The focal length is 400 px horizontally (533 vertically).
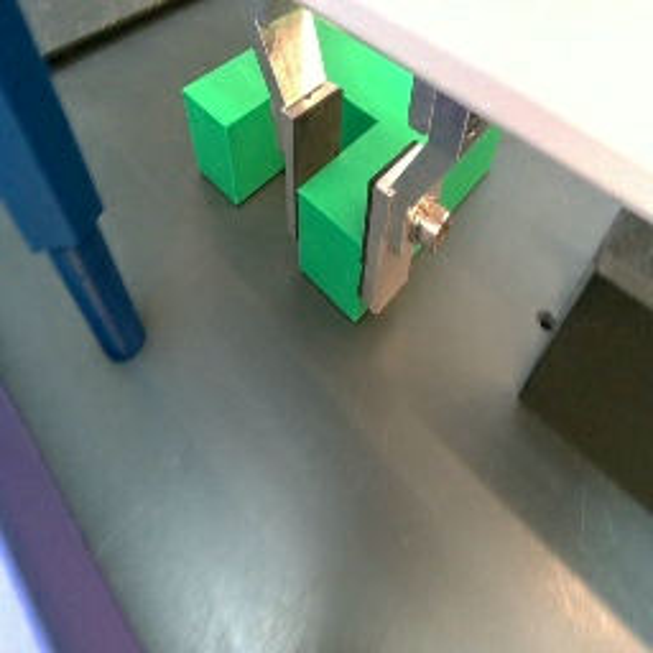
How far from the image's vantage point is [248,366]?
14.1cm

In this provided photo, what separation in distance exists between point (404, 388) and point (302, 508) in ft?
0.152

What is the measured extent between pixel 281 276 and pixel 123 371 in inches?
2.50

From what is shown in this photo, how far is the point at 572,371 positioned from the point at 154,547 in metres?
0.127

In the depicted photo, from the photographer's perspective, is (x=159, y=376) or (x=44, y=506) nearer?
(x=44, y=506)

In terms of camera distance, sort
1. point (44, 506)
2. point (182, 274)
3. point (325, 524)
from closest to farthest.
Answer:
point (44, 506) → point (325, 524) → point (182, 274)

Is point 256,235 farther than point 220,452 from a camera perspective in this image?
Yes

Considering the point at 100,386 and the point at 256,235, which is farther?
the point at 256,235

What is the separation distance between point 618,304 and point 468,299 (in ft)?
0.201

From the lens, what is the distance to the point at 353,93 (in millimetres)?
184

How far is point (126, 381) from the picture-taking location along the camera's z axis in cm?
13.8

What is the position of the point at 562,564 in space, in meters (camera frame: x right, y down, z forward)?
(0.069, 0.050, 0.112)

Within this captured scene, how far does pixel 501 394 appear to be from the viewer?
0.450 ft

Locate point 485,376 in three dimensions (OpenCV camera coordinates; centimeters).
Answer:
(5.9, 1.2, 14.0)

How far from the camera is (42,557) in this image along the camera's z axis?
0.074 m

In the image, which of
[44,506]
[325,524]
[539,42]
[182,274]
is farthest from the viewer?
[182,274]

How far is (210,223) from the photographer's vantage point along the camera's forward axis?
0.571 ft

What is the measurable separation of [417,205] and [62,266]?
0.335 ft

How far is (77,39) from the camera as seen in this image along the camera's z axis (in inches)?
9.14

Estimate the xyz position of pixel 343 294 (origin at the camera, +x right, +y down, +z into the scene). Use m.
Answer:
(0.009, -0.010, 0.150)

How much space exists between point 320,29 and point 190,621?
8.29 inches

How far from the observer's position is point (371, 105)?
18.0 cm

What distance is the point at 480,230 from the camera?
0.174 meters
